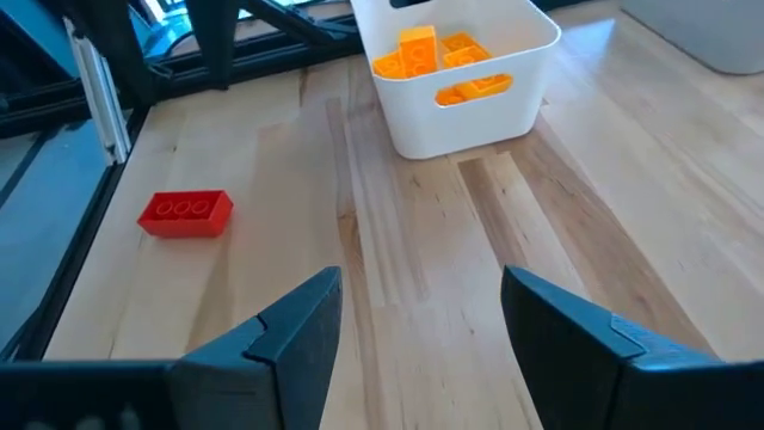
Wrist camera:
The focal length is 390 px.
- Estimate the left/right move needed to align the gripper with the red block located at (184,214).
- 0.171 m left
- Estimate depth: the orange block located at (418,43).
- 0.334 m
- I want to know how far the red block located at (184,214) is from the camera.
- 0.300 m
- As viewed from the wrist camera, by how much is the orange block located at (418,43) above or below the gripper's line?
- 0.078 m up
